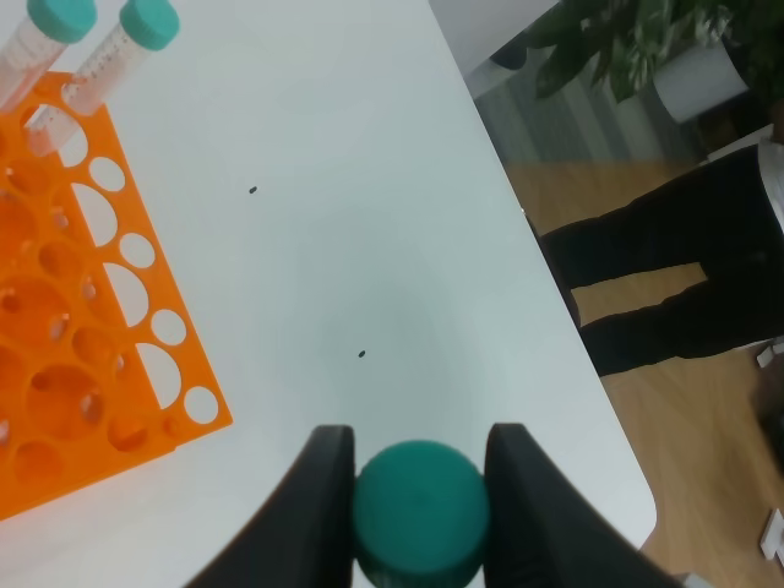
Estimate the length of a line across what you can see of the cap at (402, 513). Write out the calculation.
Physical span ≈ 2.0 cm
Opposite edges: (353, 513), (489, 513)
Apparent span = 489 − 353 = 136 px
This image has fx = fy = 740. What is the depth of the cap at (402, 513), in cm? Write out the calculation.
Depth = focal length × physical span ÷ apparent span = 740 × 2.0 ÷ 136 = 10.9 cm
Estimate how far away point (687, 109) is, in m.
4.08
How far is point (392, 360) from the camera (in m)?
0.51
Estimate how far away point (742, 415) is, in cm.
343.8
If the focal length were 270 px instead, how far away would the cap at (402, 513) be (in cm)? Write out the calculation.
Depth = focal length × physical span ÷ apparent span = 270 × 2.0 ÷ 136 = 4.0 cm
